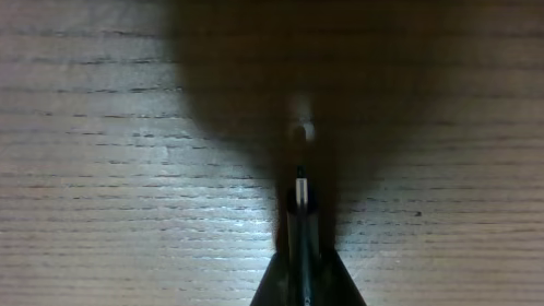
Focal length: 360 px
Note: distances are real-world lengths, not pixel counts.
Q: How much distance lies between the point at column 174, row 178 and the point at column 308, row 124, point to point?
A: about 0.033 metres
Q: How much distance lies between the point at column 186, row 110 and the point at column 86, row 16, point to point?
A: about 0.023 metres
Q: How much distance lies between the point at column 48, row 55 and the point at column 476, row 132, point to point?
A: about 0.083 metres
Q: camera to the point at column 476, row 132 distance pls
A: about 0.071 metres
Q: Please tell me the depth of the point at column 287, row 139 as seen from the camera.
A: about 0.074 metres
Q: What's the range from the camera to the point at column 308, row 124?
A: about 0.071 metres
Q: What's the depth to the point at column 86, row 16?
A: about 0.061 metres
Q: The point at column 186, row 110 — depth?
A: about 0.071 metres
